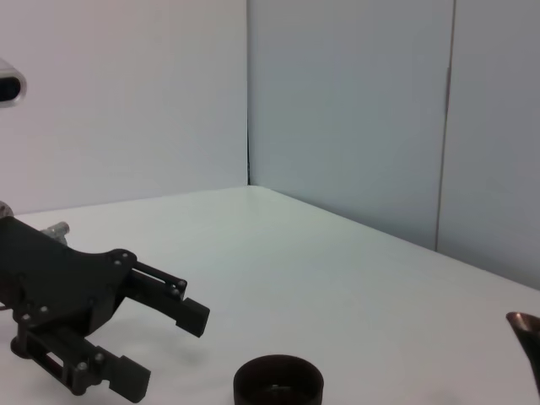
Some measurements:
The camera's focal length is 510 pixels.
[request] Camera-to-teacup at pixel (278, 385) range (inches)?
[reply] 12.4 inches
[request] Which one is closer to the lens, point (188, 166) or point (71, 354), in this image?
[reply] point (71, 354)
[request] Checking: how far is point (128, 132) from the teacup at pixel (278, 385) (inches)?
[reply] 21.0 inches
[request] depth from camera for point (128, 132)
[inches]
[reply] 29.6 inches
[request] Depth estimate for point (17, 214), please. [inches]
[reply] 27.5 inches
